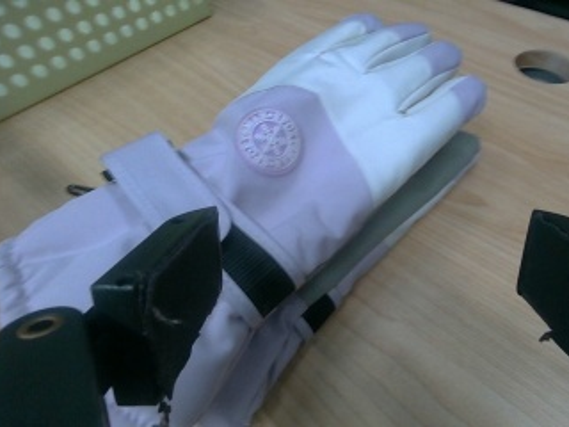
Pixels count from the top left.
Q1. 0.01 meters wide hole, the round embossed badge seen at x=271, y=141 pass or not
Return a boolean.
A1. False

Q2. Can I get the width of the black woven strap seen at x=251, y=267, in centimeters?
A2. 1.5 centimeters

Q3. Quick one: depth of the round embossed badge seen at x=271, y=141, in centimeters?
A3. 16.2 centimeters

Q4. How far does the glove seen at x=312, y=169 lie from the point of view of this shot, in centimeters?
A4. 16.6 centimeters

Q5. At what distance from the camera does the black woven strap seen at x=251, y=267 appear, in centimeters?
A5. 13.6 centimeters

